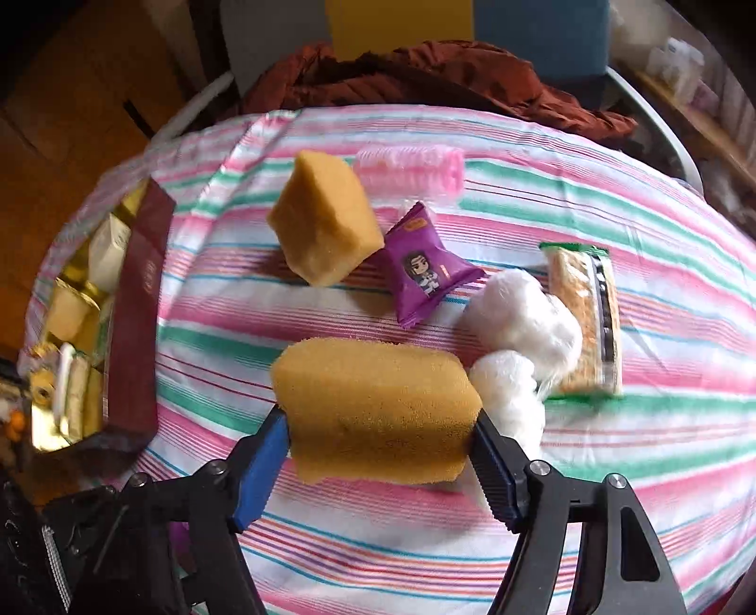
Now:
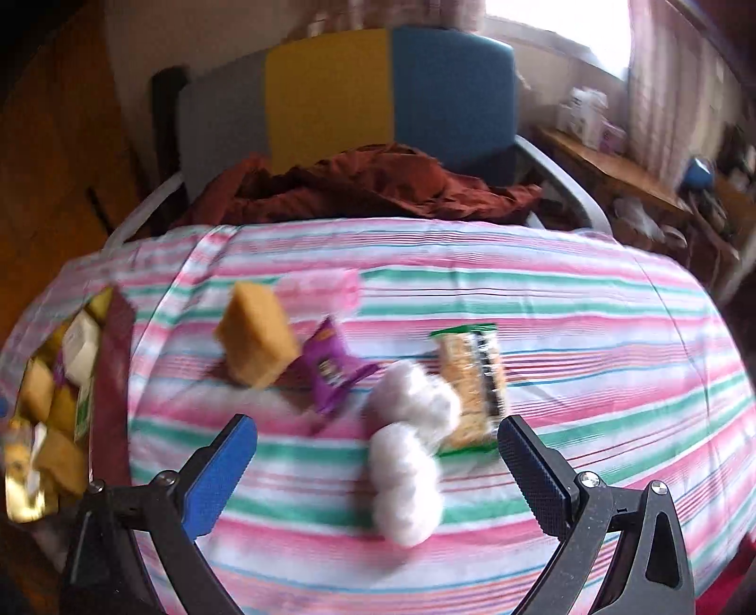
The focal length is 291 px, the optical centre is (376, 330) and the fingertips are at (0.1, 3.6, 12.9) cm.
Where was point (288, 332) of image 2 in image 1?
[369, 215]
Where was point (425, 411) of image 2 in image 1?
[542, 341]
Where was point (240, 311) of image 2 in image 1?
[305, 186]
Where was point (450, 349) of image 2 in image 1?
[565, 267]
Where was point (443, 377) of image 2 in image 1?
[560, 300]
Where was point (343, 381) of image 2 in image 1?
[435, 286]
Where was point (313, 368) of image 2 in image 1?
[398, 265]
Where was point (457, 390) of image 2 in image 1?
[576, 320]
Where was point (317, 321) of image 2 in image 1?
[403, 208]
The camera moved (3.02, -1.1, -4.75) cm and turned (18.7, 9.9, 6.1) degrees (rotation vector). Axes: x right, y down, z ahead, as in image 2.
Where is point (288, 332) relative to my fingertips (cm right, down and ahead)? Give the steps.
Match in image 1: (369, 215)
Lens distortion: too large to triangulate
Depth by eye ≈ 20.6 cm
Right of the camera ≈ -6.4 cm
Down from the camera ≈ 0.1 cm
Offset = (right, down, depth) - fingertips = (-6.4, 0.1, 20.6) - (0.1, 3.6, 12.9) = (-6.5, -3.5, 7.7) cm
Between the fingers? no
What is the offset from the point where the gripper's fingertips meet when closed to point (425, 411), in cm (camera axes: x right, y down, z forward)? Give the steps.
Match in image 1: (542, 341)
Lens distortion: too large to triangulate
Depth by eye ≈ 17.7 cm
Right of the camera ≈ 3.1 cm
Down from the camera ≈ 5.1 cm
Offset = (right, down, depth) - fingertips = (3.1, 5.1, 17.7) - (0.1, 3.6, 12.9) = (3.0, 1.5, 4.8) cm
Between the fingers? no
